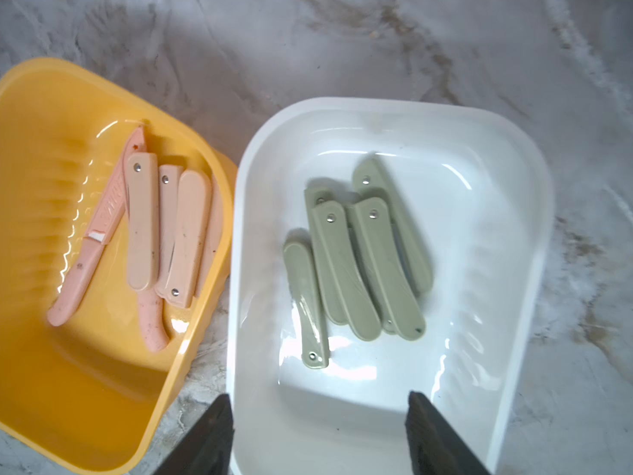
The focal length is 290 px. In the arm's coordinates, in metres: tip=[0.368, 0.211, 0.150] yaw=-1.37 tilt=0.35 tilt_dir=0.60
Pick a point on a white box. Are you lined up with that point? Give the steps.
White box: pixel (495, 211)
Where the gripper would land: (346, 297)
Gap right in the image ≈ 0.099 m
Gap up in the image ≈ 0.058 m
Image right, in the arm's axes = (cos(yaw), sin(yaw)) = (cos(-1.37), sin(-1.37)) = (0.199, -0.980)
Image up, in the arm's axes = (-sin(yaw), cos(yaw)) = (0.980, 0.199)
Move = gap right × image right + gap up × image up = 0.099 × (0.199, -0.980) + 0.058 × (0.980, 0.199) = (0.077, -0.085) m
Goal = tip + move = (0.368, 0.211) + (0.077, -0.085) = (0.445, 0.126) m
Length of the move = √(0.077² + (-0.085)²) = 0.115 m
Lined up (within 0.02 m)? 0.115 ≥ 0.02, so no
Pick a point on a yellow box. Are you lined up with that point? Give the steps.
Yellow box: pixel (26, 368)
Where the gripper would land: (346, 297)
Gap right in the image ≈ -0.266 m
Gap up in the image ≈ -0.066 m
Image right, in the arm's axes = (cos(yaw), sin(yaw)) = (cos(-1.37), sin(-1.37)) = (0.199, -0.980)
Image up, in the arm's axes = (-sin(yaw), cos(yaw)) = (0.980, 0.199)
Move = gap right × image right + gap up × image up = -0.266 × (0.199, -0.980) + (-0.066) × (0.980, 0.199) = (-0.118, 0.248) m
Goal = tip + move = (0.368, 0.211) + (-0.118, 0.248) = (0.250, 0.459) m
Length of the move = √((-0.118)² + 0.248²) = 0.275 m
Lined up (within 0.02 m)? 0.275 ≥ 0.02, so no
